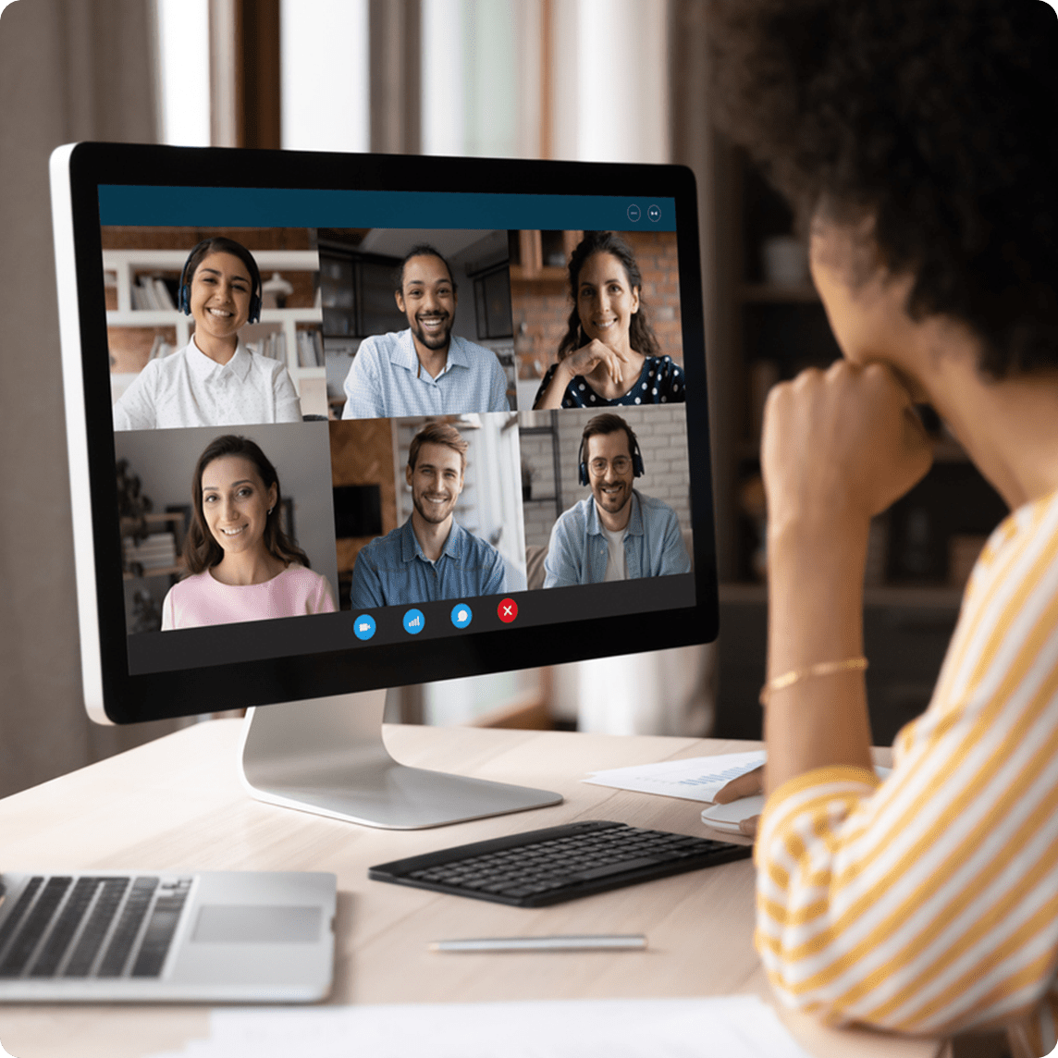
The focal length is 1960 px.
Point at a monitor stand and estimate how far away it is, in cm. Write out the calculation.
Location: (360, 769)
Opposite edges: (242, 737), (559, 801)
Span in pixels = √((559 − 242)² + (801 − 737)²) = 323 px
Real span ≈ 23.7 cm
Depth = focal length × real span / span in pixels = 1960 × 23.7 / 323 = 143.8 cm
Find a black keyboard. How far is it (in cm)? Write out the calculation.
Location: (558, 862)
Opposite edges: (367, 875), (751, 850)
Span in pixels = √((751 − 367)² + (875 − 850)²) = 385 px
Real span ≈ 24.2 cm
Depth = focal length × real span / span in pixels = 1960 × 24.2 / 385 = 123.2 cm
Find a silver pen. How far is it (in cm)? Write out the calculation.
Location: (547, 944)
Opposite edges: (426, 946), (645, 941)
Span in pixels = √((645 − 426)² + (946 − 941)²) = 219 px
Real span ≈ 12.3 cm
Depth = focal length × real span / span in pixels = 1960 × 12.3 / 219 = 110.1 cm
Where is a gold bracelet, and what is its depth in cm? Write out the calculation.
Location: (810, 674)
Opposite edges: (761, 690), (866, 658)
Span in pixels = √((866 − 761)² + (690 − 658)²) = 110 px
Real span ≈ 5.9 cm
Depth = focal length × real span / span in pixels = 1960 × 5.9 / 110 = 105.1 cm
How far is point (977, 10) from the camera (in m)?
1.04
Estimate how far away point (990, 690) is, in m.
0.95
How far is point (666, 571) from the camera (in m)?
1.50
